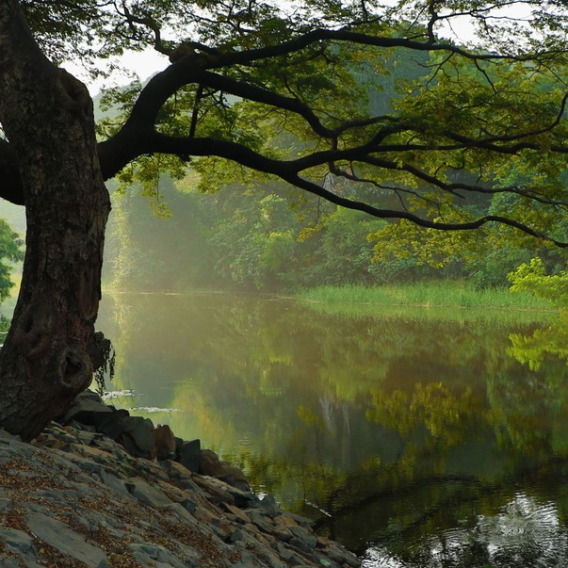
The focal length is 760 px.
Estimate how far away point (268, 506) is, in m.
6.684
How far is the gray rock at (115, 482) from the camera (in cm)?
512.5
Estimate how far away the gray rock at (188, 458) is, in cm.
723.8
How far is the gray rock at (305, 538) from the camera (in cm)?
610.5
